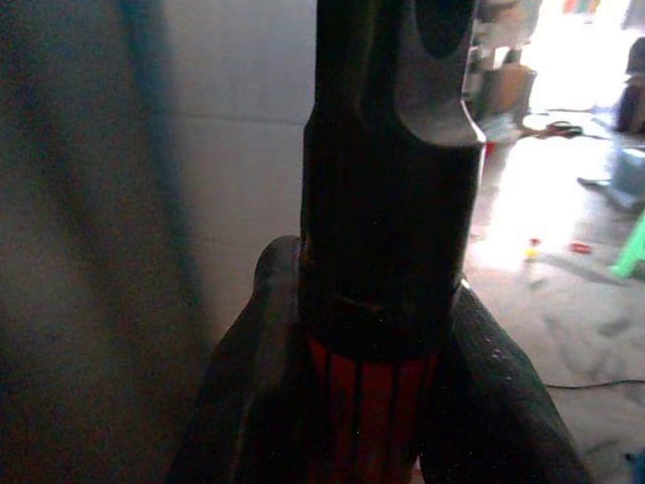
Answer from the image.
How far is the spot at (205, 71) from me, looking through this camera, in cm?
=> 62.8
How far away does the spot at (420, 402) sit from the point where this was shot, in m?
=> 0.064
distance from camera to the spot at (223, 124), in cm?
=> 66.5
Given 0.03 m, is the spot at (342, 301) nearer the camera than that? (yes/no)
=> No.
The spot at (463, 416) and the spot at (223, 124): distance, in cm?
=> 67.0
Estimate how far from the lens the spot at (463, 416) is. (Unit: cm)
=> 5.8
